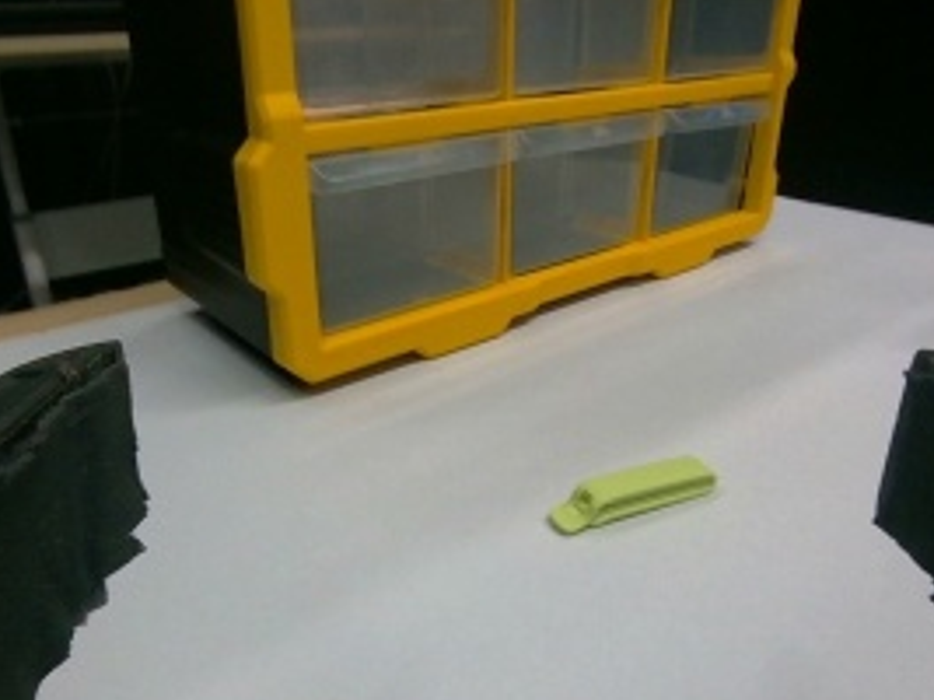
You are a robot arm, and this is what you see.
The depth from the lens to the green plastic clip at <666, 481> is 27 centimetres.
